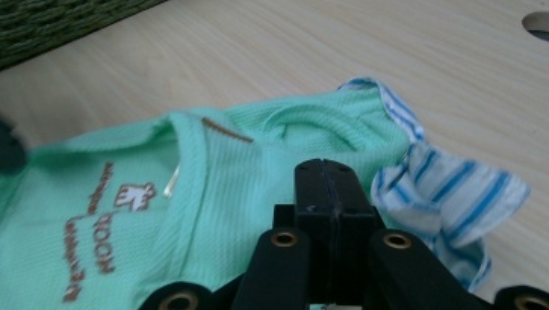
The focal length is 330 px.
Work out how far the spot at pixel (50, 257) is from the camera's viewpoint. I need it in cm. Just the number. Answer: 18.3
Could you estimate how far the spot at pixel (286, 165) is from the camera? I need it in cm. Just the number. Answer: 17.7
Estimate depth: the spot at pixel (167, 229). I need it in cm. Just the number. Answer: 15.7
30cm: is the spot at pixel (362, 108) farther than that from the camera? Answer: No
